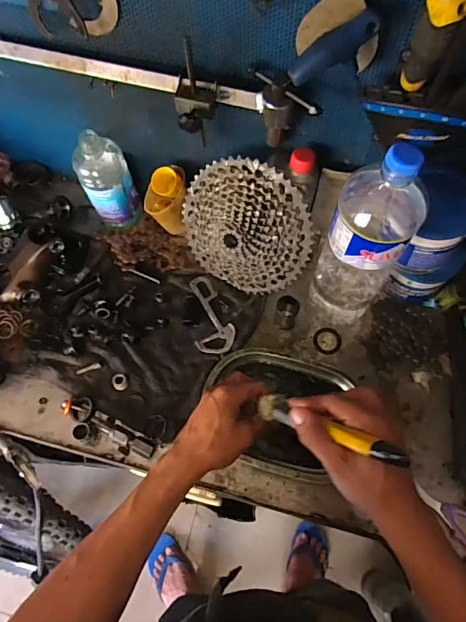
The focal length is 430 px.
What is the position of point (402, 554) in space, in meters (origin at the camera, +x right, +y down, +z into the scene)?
(0.146, 0.209, 0.368)

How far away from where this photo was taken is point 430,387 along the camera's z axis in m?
0.60

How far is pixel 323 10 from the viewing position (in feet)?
1.28

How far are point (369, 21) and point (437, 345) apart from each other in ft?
1.43

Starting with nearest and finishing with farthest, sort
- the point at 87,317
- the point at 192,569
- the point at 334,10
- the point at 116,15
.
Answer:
the point at 334,10 < the point at 116,15 < the point at 87,317 < the point at 192,569

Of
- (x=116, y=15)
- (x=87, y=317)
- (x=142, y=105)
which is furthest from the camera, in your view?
(x=87, y=317)

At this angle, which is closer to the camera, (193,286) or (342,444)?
(342,444)

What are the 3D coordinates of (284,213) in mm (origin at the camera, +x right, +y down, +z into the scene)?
(68, -128, 563)

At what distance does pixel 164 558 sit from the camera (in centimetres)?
123.5

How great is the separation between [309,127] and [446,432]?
0.44 meters

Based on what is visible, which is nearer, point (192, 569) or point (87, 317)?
point (87, 317)

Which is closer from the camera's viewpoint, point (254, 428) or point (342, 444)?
point (342, 444)

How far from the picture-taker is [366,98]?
439mm

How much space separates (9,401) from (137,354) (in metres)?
0.19

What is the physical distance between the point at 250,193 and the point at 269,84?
13.7cm

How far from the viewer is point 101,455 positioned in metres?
0.57

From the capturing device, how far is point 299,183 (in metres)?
0.55

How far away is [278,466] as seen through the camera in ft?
1.76

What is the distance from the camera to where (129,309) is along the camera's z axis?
64.7 centimetres

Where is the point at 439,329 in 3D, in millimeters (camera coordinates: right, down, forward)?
(307, 28, 634)

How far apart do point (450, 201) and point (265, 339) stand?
0.30 m

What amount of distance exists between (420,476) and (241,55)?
550mm

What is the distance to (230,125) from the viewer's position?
0.55m
